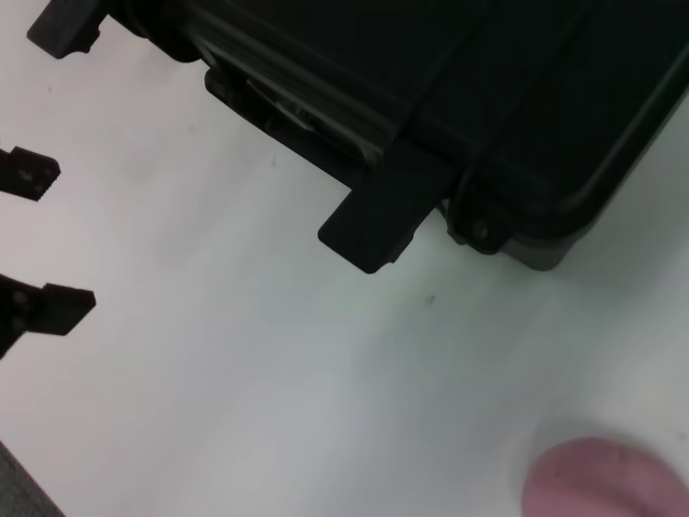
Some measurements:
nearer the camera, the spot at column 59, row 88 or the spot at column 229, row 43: The spot at column 229, row 43.
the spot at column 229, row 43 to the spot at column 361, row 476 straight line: 0.211 m.
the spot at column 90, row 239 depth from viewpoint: 0.406 m.
